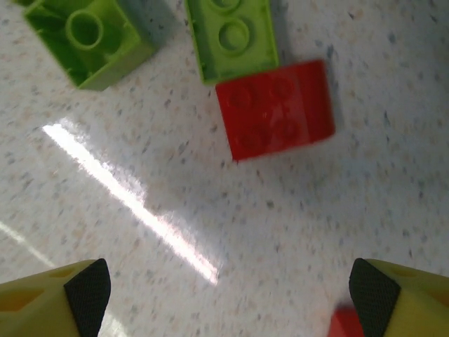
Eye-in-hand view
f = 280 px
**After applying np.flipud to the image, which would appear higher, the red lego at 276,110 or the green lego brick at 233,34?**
the red lego

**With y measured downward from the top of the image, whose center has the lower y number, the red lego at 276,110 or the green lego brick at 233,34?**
the green lego brick

